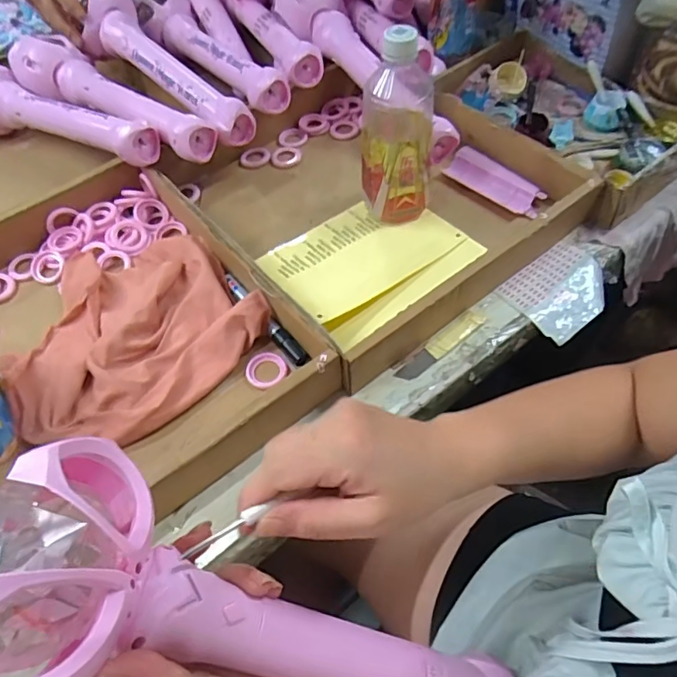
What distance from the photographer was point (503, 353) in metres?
0.51

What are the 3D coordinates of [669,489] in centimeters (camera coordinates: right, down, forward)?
(17.8, 8.2, 27.3)

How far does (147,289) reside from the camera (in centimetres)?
53.6

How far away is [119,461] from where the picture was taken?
0.25 m

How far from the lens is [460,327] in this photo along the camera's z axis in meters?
0.51

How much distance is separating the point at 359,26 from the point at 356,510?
67.5 cm

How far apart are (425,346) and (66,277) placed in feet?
1.25

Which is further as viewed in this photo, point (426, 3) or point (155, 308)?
point (426, 3)

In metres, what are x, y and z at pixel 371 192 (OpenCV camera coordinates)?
(0.036, -0.155, 0.566)

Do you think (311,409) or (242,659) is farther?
(311,409)

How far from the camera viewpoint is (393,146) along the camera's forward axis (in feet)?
1.66

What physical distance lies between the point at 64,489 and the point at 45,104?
0.56 meters

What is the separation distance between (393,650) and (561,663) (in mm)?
93

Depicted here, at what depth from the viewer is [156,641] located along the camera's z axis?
0.23 metres

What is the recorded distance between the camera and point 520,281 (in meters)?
0.54

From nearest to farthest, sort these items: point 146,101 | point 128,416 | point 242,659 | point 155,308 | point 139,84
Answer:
point 242,659 → point 128,416 → point 155,308 → point 146,101 → point 139,84

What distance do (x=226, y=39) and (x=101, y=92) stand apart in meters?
0.18

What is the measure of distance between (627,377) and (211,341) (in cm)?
34.4

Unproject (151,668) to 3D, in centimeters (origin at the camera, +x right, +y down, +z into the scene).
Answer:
(-8.0, 14.1, 21.8)

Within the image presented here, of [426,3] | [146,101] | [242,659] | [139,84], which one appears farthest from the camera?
[139,84]

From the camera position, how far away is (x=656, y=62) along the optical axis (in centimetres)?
62.8

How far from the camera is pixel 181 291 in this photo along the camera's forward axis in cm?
54.7

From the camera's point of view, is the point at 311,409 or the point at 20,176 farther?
the point at 20,176
